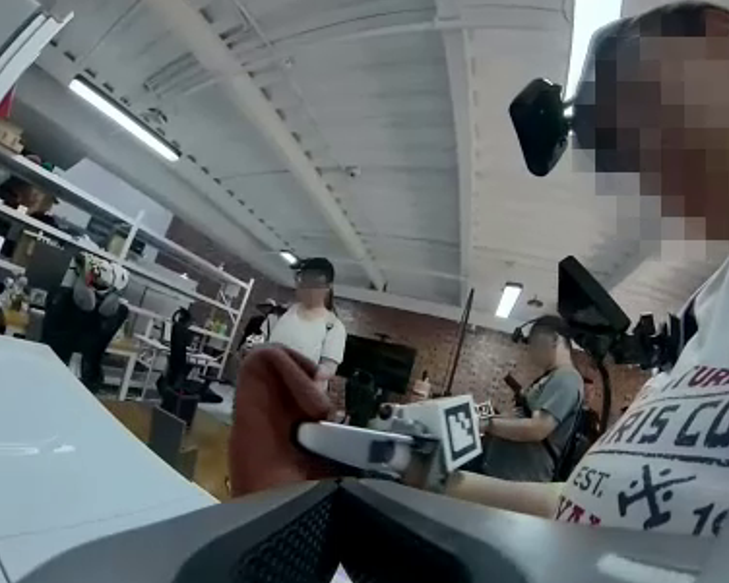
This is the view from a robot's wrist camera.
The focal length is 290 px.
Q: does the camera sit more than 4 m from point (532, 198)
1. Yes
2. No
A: 2.
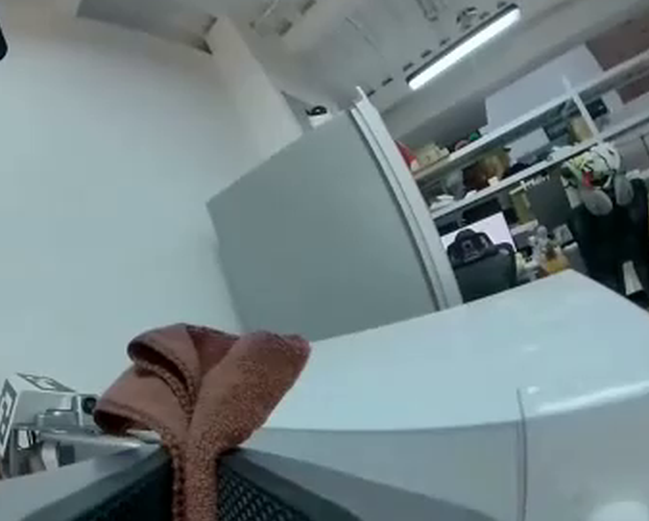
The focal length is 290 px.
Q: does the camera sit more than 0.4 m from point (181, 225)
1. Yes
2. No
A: 1.
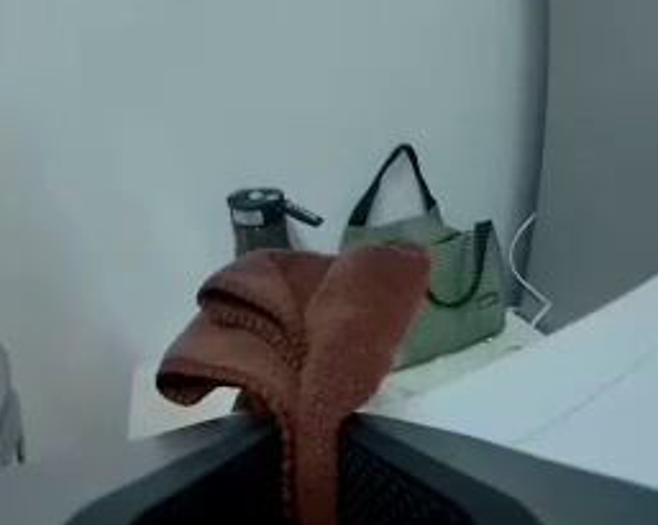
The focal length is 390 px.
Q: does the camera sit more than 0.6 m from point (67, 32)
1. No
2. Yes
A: 1.
